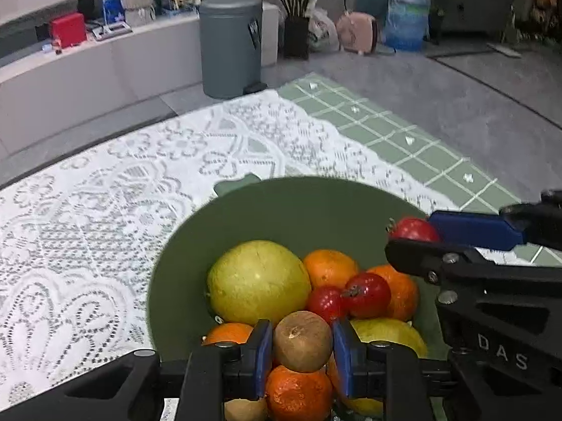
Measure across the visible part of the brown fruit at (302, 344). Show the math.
Physical size: about 2.6 cm
Edge pixels: (302, 310), (302, 373)
Size in pixels = 373 - 310 = 63 px
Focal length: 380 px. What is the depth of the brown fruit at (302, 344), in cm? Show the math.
Distance = focal length * physical size / size in pixels = 380 * 2.6 / 63 = 15.7 cm
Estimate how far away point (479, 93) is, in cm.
172.0
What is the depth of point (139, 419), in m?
0.072
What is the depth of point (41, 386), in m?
0.216
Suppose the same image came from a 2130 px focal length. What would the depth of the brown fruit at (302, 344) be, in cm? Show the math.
Distance = focal length * physical size / size in pixels = 2130 * 2.6 / 63 = 87.9 cm
